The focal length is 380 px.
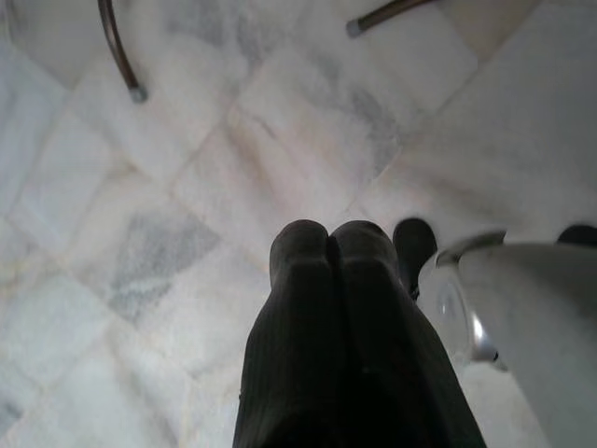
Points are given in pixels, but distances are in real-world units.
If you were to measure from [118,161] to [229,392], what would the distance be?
0.469 m

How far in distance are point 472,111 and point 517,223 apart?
191 millimetres

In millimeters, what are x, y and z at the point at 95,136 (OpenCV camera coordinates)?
(-384, -161, 716)

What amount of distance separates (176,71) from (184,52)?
0.035 meters

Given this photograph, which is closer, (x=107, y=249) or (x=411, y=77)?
(x=411, y=77)

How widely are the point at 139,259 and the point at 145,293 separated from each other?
0.063 m

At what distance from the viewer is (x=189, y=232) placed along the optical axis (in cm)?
69.5

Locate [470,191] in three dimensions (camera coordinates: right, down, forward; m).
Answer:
(0.268, -0.050, 0.618)

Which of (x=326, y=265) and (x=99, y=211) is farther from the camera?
(x=99, y=211)

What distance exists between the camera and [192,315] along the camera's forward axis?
0.701 metres

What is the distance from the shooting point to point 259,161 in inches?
26.47

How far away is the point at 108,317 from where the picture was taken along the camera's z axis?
72.8 centimetres

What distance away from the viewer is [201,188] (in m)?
0.688

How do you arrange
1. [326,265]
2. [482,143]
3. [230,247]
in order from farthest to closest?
1. [230,247]
2. [482,143]
3. [326,265]

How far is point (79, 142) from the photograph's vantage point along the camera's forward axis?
722mm

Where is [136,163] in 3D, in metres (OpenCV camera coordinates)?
(-0.303, -0.109, 0.705)

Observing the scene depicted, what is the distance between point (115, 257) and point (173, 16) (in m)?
0.450

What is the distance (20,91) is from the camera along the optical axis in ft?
2.444

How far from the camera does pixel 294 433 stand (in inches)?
2.42

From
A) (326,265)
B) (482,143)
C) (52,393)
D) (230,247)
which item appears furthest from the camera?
(52,393)

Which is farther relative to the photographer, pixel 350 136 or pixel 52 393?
pixel 52 393

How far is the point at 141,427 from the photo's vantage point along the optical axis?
2.384 ft

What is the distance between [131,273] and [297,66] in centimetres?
47.7
